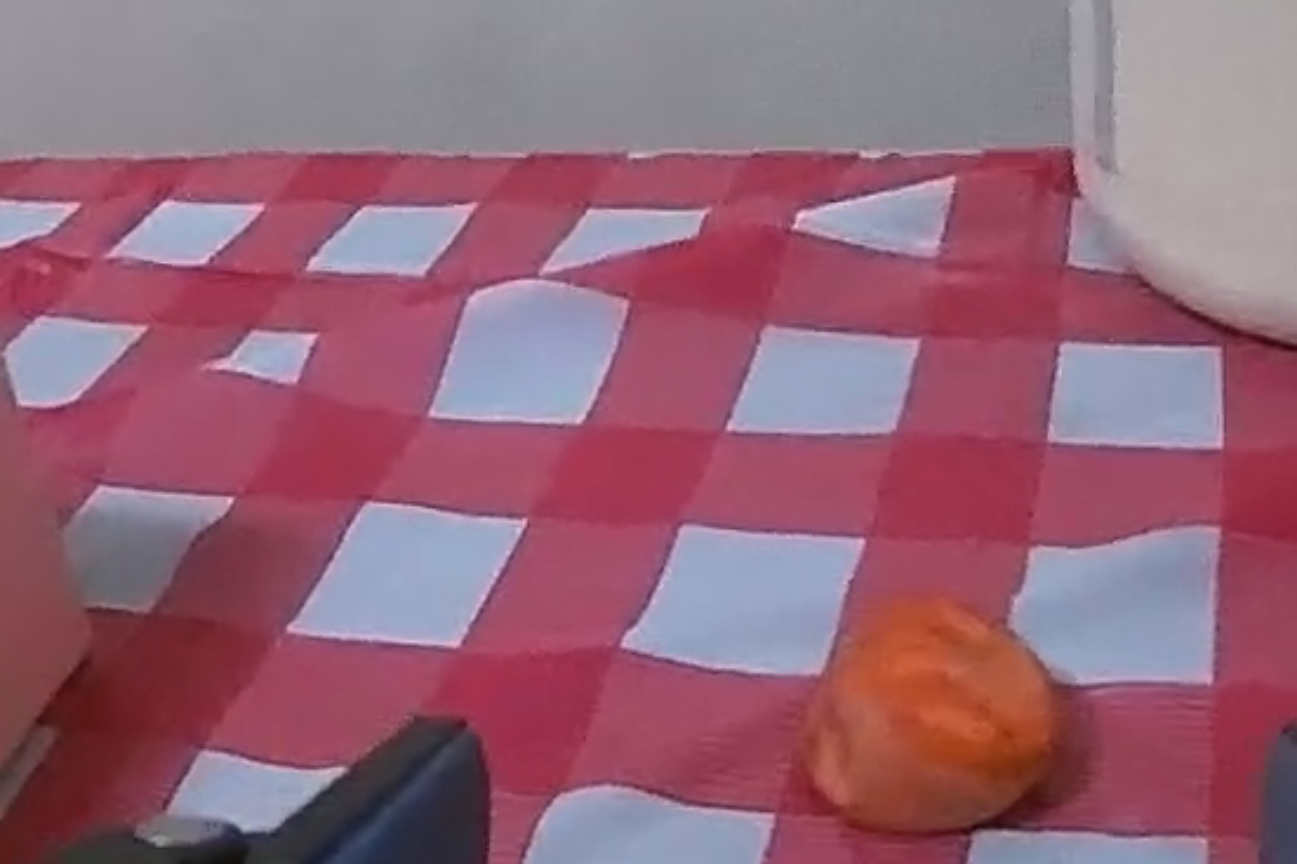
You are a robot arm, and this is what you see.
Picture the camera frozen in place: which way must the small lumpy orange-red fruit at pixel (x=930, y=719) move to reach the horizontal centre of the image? Left.
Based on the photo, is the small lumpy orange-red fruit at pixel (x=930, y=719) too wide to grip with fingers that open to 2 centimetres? Yes.
